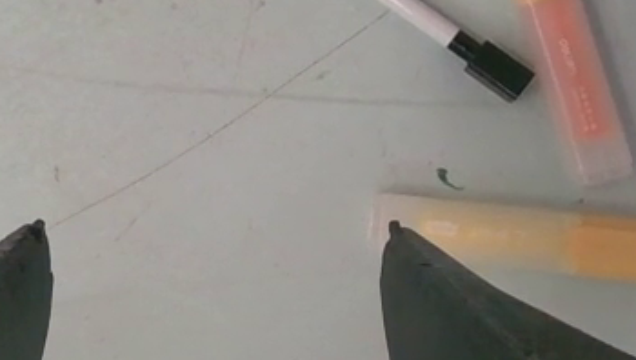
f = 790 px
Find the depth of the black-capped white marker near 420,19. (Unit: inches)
12.3
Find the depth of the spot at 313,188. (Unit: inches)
12.6
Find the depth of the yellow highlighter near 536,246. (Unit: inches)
12.0
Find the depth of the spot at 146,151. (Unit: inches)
12.7
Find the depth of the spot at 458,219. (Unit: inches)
12.1
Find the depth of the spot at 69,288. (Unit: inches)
12.7
